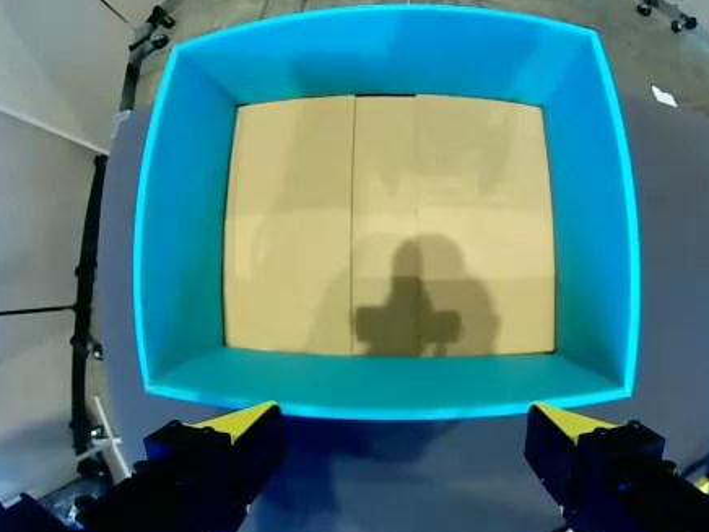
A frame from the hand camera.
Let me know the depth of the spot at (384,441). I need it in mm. 338
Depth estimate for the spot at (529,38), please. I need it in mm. 213
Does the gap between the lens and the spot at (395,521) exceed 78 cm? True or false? false
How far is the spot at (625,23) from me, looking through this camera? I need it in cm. 93.6
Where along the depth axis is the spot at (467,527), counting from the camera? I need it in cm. 31.8
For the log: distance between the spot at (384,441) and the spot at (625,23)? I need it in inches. 75.8
